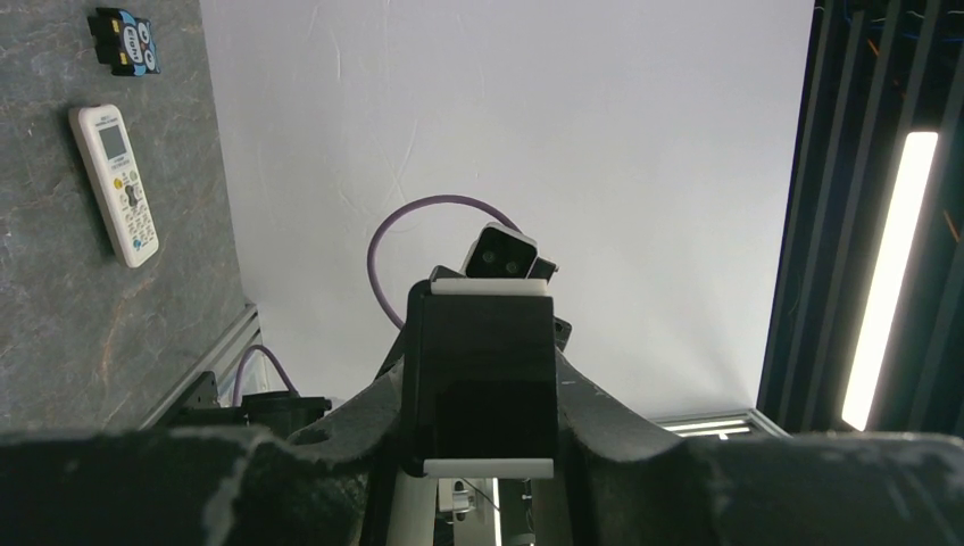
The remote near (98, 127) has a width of 4.0 cm.
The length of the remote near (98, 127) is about 13.0 cm.
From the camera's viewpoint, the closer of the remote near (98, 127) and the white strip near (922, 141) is the remote.
